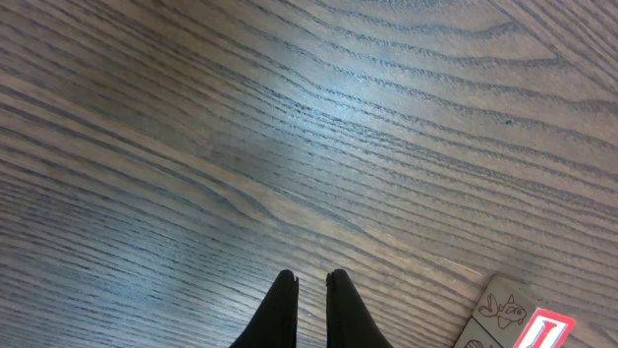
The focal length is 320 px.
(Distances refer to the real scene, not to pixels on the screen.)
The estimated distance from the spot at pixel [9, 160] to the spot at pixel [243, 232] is 0.098 meters.
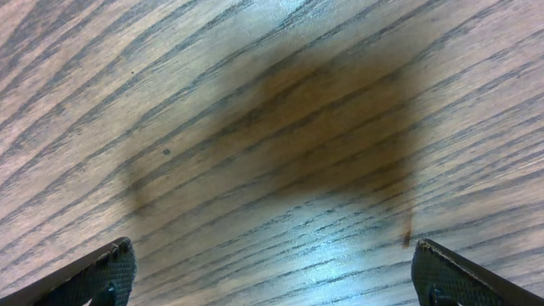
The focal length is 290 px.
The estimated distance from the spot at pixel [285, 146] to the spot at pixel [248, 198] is 0.024 meters.
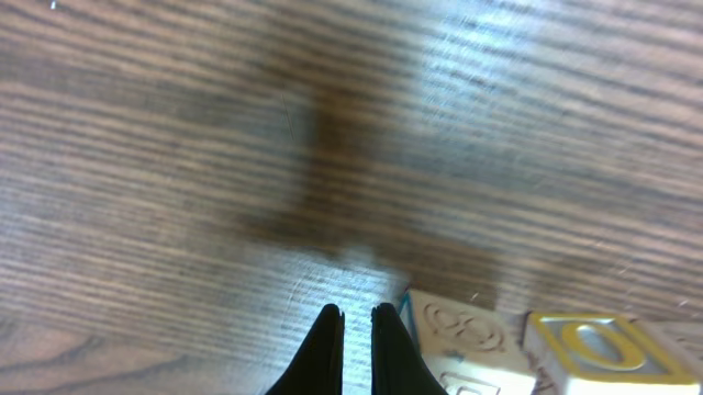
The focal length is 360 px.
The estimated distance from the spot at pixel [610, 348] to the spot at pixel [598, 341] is 0.003 meters.
